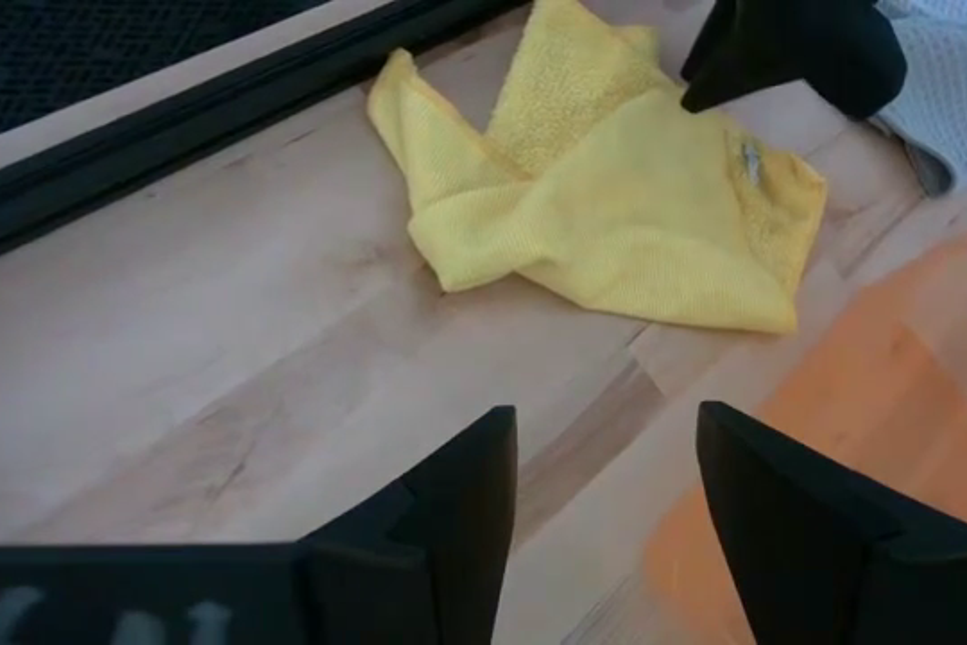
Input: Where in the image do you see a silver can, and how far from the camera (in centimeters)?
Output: silver can not visible
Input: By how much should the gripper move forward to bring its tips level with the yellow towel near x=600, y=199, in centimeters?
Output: 20.0 centimetres
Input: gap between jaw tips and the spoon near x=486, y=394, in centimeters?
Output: spoon not visible
